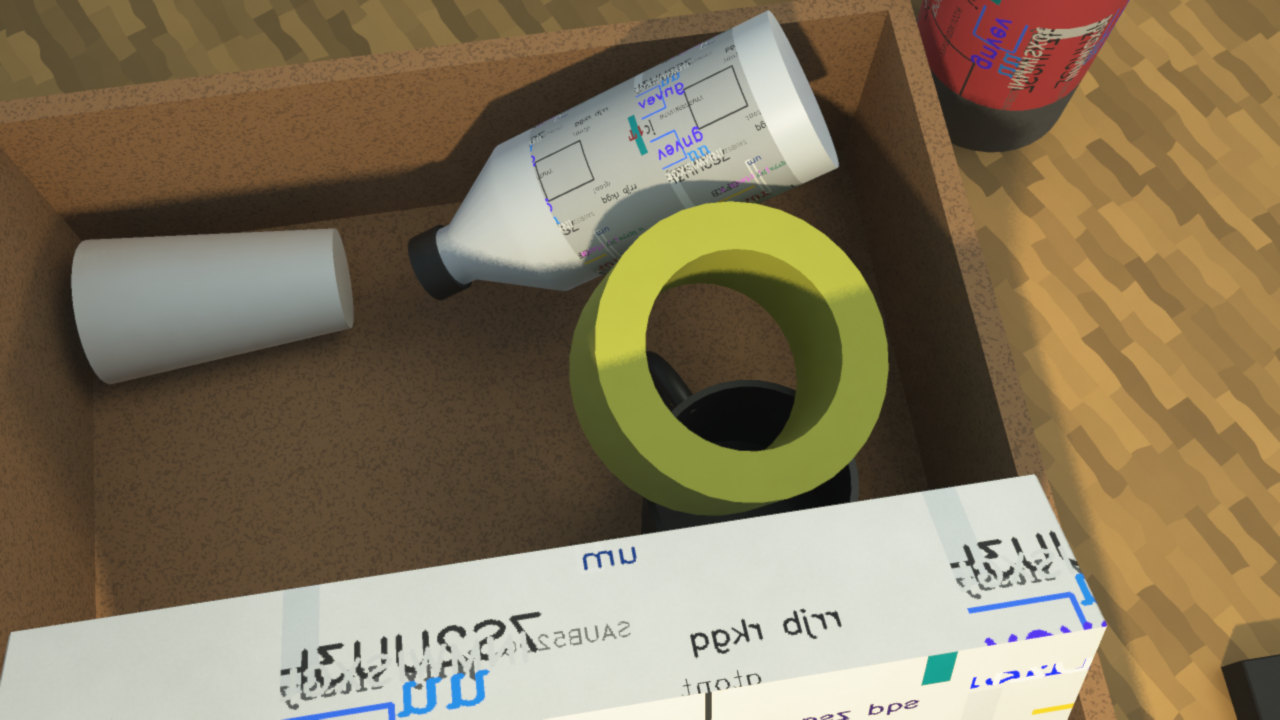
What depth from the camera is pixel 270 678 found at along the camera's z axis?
35.3 centimetres

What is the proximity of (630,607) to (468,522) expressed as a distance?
0.24 m

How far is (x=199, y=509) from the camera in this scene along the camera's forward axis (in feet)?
1.93

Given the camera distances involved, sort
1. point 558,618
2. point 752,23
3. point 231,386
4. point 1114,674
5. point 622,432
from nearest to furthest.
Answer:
1. point 558,618
2. point 622,432
3. point 752,23
4. point 1114,674
5. point 231,386

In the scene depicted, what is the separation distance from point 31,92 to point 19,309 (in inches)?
7.41

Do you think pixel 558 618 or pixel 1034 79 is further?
pixel 1034 79

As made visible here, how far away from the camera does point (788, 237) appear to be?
487 mm

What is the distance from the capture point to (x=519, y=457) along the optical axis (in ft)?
1.97

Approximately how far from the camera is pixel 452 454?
0.60 metres

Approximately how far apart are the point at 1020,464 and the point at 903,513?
117mm

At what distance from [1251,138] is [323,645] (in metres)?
0.55

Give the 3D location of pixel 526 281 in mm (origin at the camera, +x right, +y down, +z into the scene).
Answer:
(-47, -32, 535)

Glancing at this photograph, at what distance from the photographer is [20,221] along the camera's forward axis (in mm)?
551

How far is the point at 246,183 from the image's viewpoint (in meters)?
0.60

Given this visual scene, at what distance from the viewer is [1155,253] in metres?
0.65

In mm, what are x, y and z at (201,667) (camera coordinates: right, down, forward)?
(-121, 85, 356)

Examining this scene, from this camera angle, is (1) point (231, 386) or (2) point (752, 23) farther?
(1) point (231, 386)
